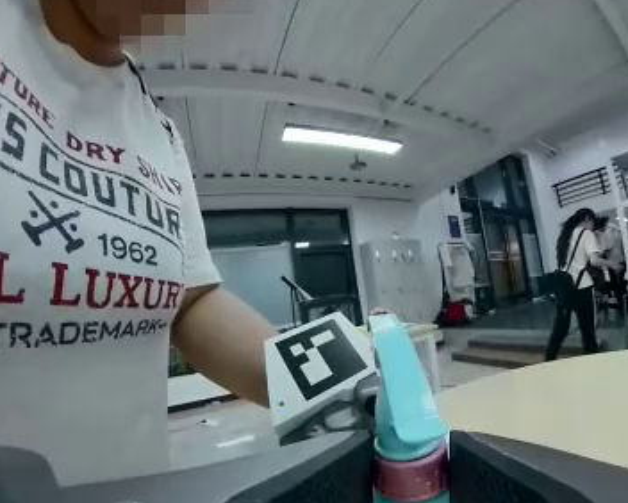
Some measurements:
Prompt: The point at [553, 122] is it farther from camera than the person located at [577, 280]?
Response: Yes.

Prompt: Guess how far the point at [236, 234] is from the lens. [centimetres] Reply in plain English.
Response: In this image, the depth of the point at [236, 234] is roughly 432.1 cm.

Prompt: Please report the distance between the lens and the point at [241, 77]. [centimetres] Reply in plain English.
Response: The point at [241, 77] appears at a camera distance of 217.9 cm.

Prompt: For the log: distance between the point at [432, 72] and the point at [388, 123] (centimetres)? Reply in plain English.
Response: The straight-line distance between the point at [432, 72] and the point at [388, 123] is 84.3 cm.

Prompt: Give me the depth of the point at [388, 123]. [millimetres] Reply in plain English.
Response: In camera coordinates, the point at [388, 123] has a depth of 2940 mm.

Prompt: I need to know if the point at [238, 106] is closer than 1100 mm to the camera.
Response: No.

